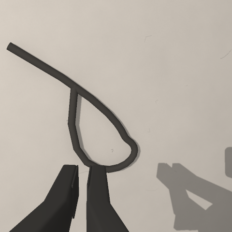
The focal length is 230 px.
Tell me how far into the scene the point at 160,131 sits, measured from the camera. The depth is 226 millimetres.
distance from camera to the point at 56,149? The point at 56,149 sits about 201 millimetres away.
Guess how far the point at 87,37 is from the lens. Roughly 189 millimetres.
